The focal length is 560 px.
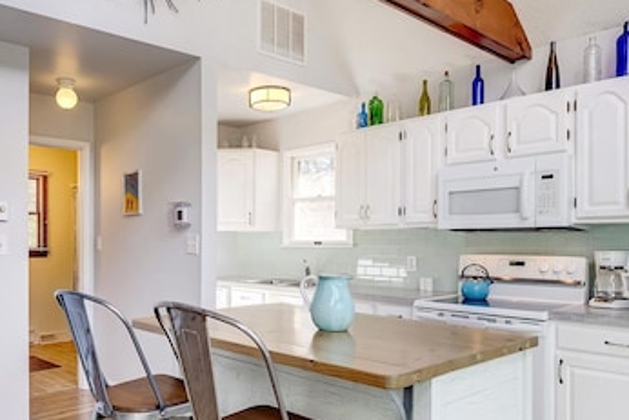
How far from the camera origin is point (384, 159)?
424cm

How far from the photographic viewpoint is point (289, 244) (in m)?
5.06

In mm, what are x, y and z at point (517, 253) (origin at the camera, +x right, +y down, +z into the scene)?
(1290, 302, 3827)

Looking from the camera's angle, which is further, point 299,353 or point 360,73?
point 360,73

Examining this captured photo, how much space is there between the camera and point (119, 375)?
3911 mm

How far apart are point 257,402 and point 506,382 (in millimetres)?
876

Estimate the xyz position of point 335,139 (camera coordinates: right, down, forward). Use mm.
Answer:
(146, -574, 4784)

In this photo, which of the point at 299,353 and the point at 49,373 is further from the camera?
the point at 49,373

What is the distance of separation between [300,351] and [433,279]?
9.24 feet

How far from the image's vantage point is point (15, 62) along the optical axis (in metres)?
3.15

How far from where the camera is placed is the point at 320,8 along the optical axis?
438 centimetres

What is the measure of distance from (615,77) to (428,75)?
130cm

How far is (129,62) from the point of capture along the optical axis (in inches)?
139

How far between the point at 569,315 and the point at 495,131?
1240mm

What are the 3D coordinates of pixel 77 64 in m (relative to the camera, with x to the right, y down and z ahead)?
(-1.55, -0.94, 3.53)

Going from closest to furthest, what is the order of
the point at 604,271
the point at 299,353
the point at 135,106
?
the point at 299,353
the point at 604,271
the point at 135,106

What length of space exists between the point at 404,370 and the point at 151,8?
2.71 meters

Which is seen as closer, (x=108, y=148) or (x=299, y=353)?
(x=299, y=353)

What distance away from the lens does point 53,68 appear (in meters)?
3.56

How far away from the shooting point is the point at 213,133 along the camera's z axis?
3603 millimetres

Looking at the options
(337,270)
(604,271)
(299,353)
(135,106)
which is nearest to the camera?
(299,353)

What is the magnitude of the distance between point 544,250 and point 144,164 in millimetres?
2729

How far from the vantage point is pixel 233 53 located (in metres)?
3.73
